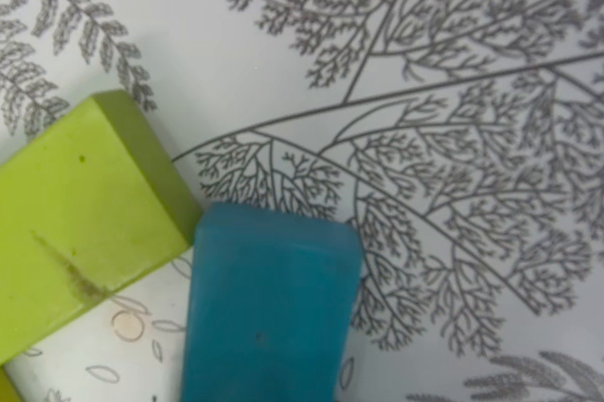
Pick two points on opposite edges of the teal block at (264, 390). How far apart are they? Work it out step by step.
True size ~ 2.8 cm
Opposite edges: (180, 382), (333, 397)
Size in pixels = sqrt((333 - 180)**2 + (397 - 382)**2) = 154 px
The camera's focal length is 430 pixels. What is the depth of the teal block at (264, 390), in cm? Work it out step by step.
Distance from the camera = focal length * true size / size in pixels = 430 * 2.8 / 154 = 7.8 cm
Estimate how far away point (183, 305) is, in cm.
9.5
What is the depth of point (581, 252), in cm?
8.1
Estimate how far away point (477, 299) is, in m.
0.086
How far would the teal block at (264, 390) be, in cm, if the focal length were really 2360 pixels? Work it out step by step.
Distance from the camera = focal length * true size / size in pixels = 2360 * 2.8 / 154 = 42.9 cm
